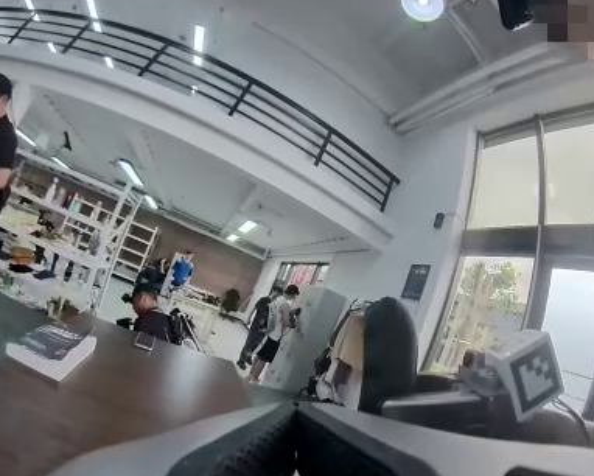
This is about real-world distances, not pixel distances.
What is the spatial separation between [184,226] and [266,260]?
208.0 cm

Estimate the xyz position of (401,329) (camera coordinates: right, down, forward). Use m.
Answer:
(0.114, 0.094, 0.226)

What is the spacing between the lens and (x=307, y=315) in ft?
11.15

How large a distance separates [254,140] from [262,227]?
1.91 meters

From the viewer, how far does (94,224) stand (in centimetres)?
199.0

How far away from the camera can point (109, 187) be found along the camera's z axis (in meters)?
2.16

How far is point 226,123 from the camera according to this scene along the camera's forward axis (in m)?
2.45

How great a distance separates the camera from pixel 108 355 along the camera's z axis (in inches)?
23.87

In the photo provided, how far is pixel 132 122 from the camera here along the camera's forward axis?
2.21m

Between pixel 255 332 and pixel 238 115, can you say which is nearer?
pixel 238 115

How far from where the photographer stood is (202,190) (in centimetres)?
414.9

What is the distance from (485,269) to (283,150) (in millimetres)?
2635

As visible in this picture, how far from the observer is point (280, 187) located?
8.856ft

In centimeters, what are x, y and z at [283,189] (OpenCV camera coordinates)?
(-14.9, -56.3, 271.2)

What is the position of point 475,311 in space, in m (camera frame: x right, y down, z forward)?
(1.932, 0.716, 2.103)

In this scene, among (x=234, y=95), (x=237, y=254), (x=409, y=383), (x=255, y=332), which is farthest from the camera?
(x=237, y=254)

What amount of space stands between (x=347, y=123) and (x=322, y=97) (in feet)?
1.73

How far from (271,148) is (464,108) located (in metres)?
2.85

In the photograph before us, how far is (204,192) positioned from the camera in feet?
13.76

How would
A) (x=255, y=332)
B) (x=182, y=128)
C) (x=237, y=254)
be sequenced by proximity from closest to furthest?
1. (x=182, y=128)
2. (x=255, y=332)
3. (x=237, y=254)

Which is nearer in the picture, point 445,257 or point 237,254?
point 445,257

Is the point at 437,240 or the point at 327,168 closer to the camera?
the point at 437,240

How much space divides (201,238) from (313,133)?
330.3 centimetres
